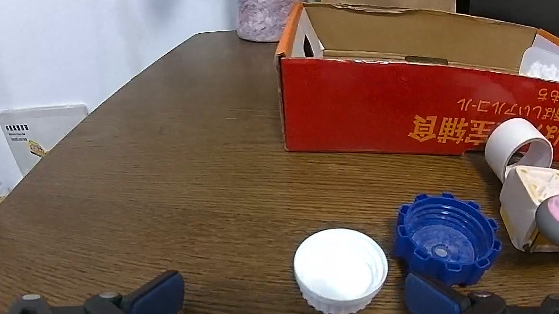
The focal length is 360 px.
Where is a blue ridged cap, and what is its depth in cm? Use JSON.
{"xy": [447, 242], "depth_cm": 16.5}
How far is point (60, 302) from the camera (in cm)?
15.3
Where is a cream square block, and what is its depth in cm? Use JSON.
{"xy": [530, 202], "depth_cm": 15.9}
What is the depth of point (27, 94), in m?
0.748
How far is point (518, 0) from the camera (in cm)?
37.6
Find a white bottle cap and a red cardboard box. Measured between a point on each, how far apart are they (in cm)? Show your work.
White bottle cap: pixel (340, 278), depth ≈ 14.8 cm
Red cardboard box: pixel (440, 121), depth ≈ 22.6 cm
Gap across the image ≈ 11.6 cm
Depth gap = 22.6 − 14.8 = 7.8 cm
Total distance = √(gap across the image² + depth gap²) = √(11.6² + 7.8²) = 14.0 cm
